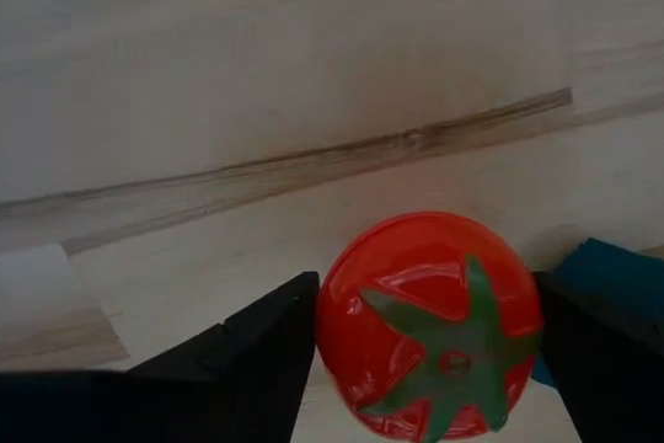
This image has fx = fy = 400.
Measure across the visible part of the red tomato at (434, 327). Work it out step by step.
Actual size ≈ 5.0 cm
Edges: (317, 327), (541, 327)
Size in the image = 541 - 317 = 224 px
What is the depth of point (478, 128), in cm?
11.1
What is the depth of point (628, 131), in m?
0.112
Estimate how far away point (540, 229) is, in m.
0.123
